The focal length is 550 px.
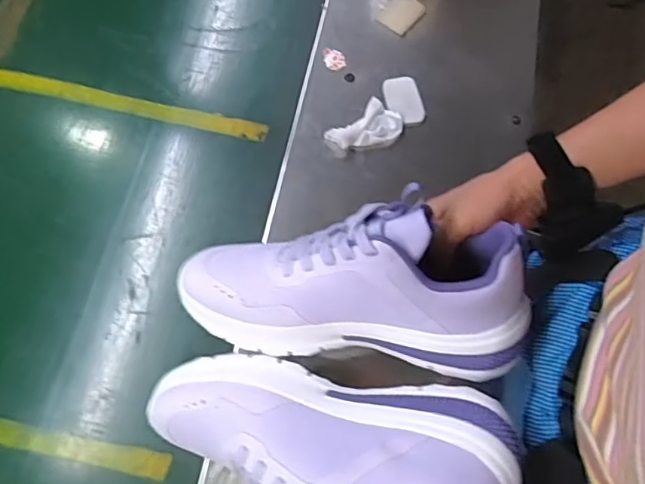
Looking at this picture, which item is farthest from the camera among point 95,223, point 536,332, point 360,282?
point 95,223

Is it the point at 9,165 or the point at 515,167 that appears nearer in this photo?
the point at 515,167

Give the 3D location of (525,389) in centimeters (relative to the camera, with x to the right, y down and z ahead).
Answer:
(16.1, 11.4, 43.7)

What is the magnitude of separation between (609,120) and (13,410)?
1.880 feet

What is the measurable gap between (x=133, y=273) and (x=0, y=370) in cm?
14.5

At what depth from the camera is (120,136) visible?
619 millimetres

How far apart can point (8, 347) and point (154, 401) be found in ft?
0.708

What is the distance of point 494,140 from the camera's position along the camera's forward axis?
0.599m

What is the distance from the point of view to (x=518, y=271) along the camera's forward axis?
371mm

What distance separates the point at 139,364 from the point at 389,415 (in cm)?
27.9

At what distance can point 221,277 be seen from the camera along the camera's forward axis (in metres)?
0.429

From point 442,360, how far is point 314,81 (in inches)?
13.76

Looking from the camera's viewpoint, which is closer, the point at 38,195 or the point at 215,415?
the point at 215,415

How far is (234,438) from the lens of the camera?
399 mm

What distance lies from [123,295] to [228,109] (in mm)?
234

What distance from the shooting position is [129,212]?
602 mm

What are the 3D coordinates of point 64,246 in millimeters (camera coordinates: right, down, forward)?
(-268, 1, 594)

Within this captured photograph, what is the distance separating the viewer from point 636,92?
1.197 feet

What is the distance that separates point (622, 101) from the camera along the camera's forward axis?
1.216 ft

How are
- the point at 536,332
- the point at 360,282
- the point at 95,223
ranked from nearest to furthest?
the point at 360,282 → the point at 536,332 → the point at 95,223

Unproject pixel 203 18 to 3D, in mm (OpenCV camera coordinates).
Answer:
(-150, -282, 668)

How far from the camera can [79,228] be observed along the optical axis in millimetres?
598

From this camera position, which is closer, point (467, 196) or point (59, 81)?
point (467, 196)
